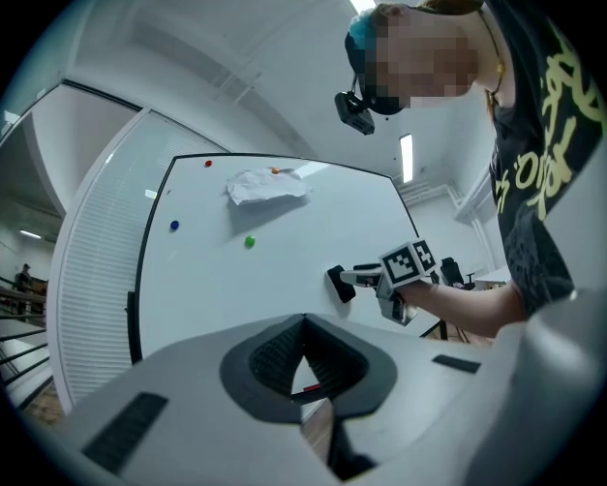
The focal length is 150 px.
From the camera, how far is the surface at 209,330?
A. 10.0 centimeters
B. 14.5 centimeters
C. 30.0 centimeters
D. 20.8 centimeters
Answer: C. 30.0 centimeters
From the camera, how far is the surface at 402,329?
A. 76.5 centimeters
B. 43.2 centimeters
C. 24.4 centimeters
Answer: B. 43.2 centimeters
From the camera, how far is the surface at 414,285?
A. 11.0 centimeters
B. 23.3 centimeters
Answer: B. 23.3 centimeters
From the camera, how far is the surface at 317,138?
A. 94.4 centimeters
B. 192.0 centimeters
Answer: B. 192.0 centimeters
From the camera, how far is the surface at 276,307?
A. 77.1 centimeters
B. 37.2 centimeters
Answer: B. 37.2 centimeters
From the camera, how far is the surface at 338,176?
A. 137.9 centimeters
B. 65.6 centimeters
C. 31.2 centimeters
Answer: B. 65.6 centimeters
